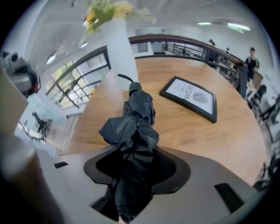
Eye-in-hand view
Input: which is deeper the umbrella at (137, 127) or the point at (180, 141)
[A] the umbrella at (137, 127)
[B] the point at (180, 141)
Output: [B] the point at (180, 141)
Input: which is deeper the point at (109, 98) or the point at (141, 119)
[A] the point at (141, 119)
[B] the point at (109, 98)
Output: [B] the point at (109, 98)
Input: which is deeper the point at (138, 155) or the point at (119, 103)
[A] the point at (138, 155)
[B] the point at (119, 103)
Output: [B] the point at (119, 103)
Input: If you measured straight from the umbrella at (137, 127) to the point at (141, 119) with a ruler, what would you get?
Output: 0.017 m.
Input: In this picture, how far from the camera is the point at (151, 95)?
[A] 0.358 m
[B] 0.555 m
[C] 0.231 m
Output: [C] 0.231 m
